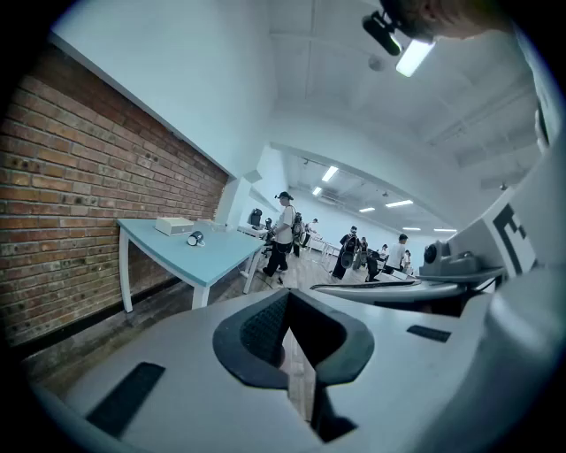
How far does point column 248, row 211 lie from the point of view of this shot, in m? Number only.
2.893
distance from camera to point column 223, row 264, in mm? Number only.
647
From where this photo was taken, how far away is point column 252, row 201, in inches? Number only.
116.5
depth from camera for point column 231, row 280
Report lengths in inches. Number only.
70.3
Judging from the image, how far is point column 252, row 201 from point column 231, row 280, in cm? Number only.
178.7
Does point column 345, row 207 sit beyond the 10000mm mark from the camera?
No.
